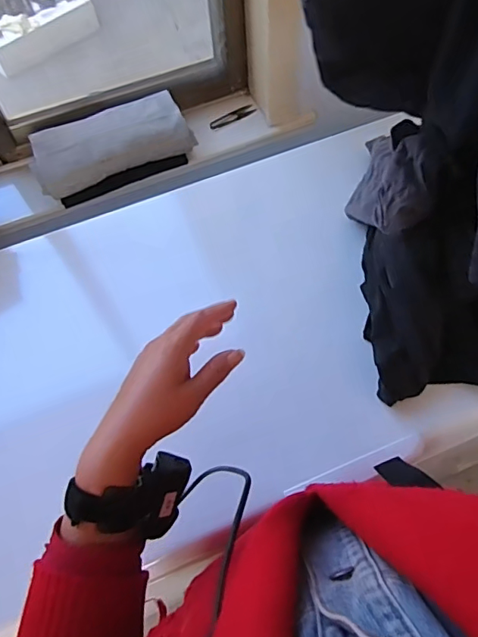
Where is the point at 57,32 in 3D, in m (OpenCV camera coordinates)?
(-0.863, -1.366, 2.506)

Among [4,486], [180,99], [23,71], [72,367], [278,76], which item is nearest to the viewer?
[278,76]

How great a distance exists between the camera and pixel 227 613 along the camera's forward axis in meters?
0.277

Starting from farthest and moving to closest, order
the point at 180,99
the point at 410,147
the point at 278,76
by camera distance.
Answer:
the point at 180,99, the point at 278,76, the point at 410,147

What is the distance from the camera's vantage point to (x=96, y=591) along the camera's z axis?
0.380 m

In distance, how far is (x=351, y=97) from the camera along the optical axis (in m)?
0.628

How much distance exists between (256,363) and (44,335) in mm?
730

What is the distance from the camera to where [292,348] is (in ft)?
5.632

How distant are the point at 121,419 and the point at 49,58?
8.632 ft

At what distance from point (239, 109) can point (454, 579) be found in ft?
3.221

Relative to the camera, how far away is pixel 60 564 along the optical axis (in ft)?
1.262

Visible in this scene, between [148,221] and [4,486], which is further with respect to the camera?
[148,221]

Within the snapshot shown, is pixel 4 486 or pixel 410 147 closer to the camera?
pixel 410 147

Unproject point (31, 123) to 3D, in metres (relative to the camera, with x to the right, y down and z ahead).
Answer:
(-0.382, -0.359, 0.966)

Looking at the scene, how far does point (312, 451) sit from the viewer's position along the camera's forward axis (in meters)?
1.677

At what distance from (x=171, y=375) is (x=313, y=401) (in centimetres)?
135.4

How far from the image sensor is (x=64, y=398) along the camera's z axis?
129.5cm

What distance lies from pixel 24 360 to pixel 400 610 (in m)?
1.099

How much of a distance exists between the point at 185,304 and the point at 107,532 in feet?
3.868

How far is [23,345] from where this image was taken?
1188 mm

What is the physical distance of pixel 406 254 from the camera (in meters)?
0.653

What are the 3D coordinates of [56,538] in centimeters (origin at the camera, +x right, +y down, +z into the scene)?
(-14.1, 16.9, 39.5)

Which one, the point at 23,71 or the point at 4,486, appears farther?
the point at 23,71
